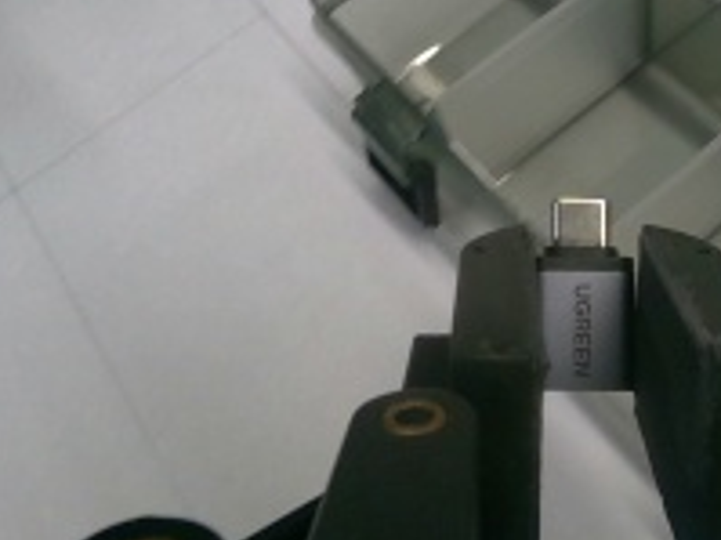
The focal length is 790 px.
- Work out how far the spot at pixel [81, 277] is from the camera's viewpoint.
Options: 0.237 m | 0.391 m | 0.647 m
- 0.237 m
- The spot at pixel [715, 103] from the spot at pixel [81, 277], distance?
Options: 0.268 m | 0.177 m
- 0.177 m
- the spot at pixel [230, 523] further from lens than the spot at pixel [371, 501]
Options: No | Yes
- Yes
- Along the viewing direction, how far away is the spot at pixel [338, 498]?
Options: 0.116 m | 0.061 m | 0.017 m | 0.032 m
- 0.061 m
- depth from camera for the spot at pixel [708, 324]
Options: 0.073 m | 0.144 m | 0.284 m | 0.562 m
- 0.073 m
- So how far is the spot at pixel [143, 440] from the spot at pixel [230, 523]?
Options: 0.087 m | 0.054 m | 0.033 m
- 0.033 m
